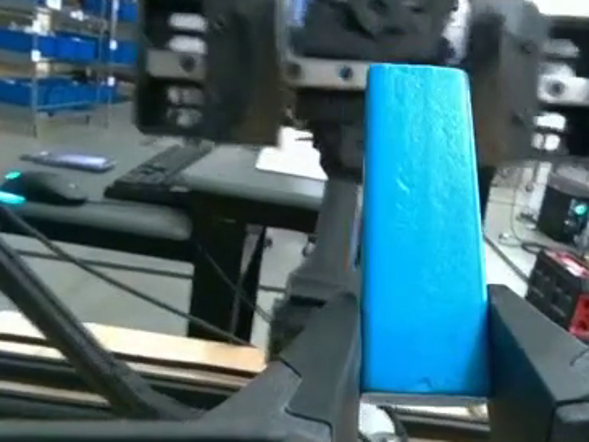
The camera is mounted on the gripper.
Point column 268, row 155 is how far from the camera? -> 99.4 centimetres.
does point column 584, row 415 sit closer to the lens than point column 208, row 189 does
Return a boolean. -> True
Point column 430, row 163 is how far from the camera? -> 11.1 centimetres.
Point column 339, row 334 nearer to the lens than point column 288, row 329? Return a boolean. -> True
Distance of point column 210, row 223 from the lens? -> 81.7 centimetres.
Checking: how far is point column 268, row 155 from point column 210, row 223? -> 23.2 centimetres.
